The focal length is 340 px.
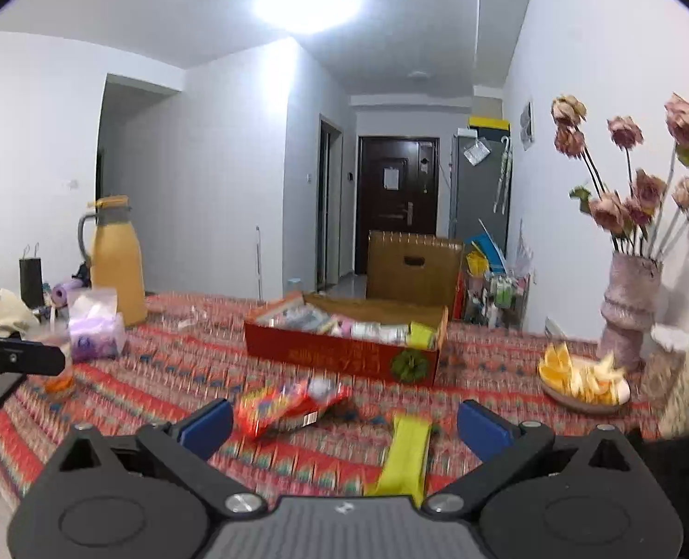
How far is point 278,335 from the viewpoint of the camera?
549mm

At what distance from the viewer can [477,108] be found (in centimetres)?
337.7

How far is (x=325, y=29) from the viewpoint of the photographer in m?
2.593

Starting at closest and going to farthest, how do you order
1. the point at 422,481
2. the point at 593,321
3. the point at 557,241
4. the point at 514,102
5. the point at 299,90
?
the point at 422,481, the point at 593,321, the point at 557,241, the point at 514,102, the point at 299,90

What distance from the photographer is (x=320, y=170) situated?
156.07 inches

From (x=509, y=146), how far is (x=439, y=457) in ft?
10.277

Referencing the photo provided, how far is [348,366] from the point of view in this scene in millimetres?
519

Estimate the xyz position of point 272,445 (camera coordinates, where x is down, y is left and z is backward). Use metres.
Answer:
(0.185, 0.082, -0.349)

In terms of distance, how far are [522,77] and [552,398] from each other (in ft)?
8.578

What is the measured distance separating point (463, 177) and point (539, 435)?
3207 millimetres

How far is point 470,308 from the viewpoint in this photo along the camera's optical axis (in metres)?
2.507

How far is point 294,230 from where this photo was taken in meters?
3.311

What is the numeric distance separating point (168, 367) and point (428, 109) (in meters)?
4.931

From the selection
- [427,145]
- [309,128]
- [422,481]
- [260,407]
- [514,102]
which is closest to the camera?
[422,481]

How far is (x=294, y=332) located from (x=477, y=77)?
368.2 centimetres

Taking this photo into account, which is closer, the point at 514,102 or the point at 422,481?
the point at 422,481

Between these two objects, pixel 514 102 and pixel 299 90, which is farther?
pixel 299 90

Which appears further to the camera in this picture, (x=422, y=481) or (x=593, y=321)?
(x=593, y=321)

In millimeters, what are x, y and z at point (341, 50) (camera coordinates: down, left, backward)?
(-2434, 33, -3044)

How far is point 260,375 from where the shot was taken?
0.515 metres

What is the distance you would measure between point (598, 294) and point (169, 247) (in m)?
3.777

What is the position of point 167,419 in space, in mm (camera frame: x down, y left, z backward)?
(175, 231, -378)

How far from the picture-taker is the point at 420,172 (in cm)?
470.1
